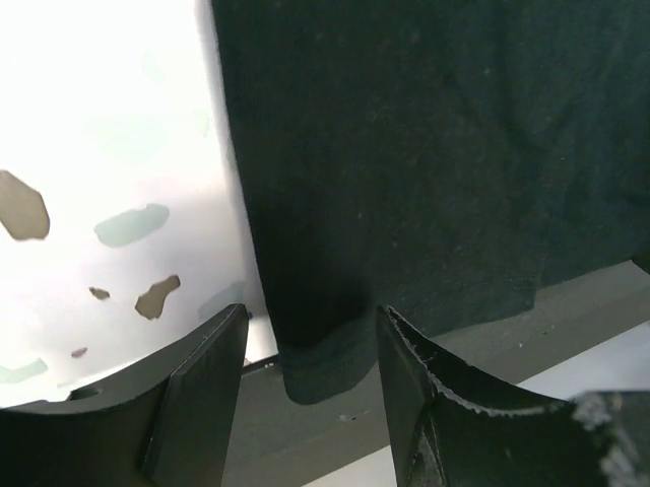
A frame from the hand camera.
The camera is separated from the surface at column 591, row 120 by 6.8 in.
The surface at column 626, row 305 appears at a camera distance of 11.4 in.
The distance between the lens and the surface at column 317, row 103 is 4.7 in.
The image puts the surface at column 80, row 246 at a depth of 4.4 in.
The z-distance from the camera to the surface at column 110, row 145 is 4.0 in.
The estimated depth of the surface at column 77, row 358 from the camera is 5.2 in.
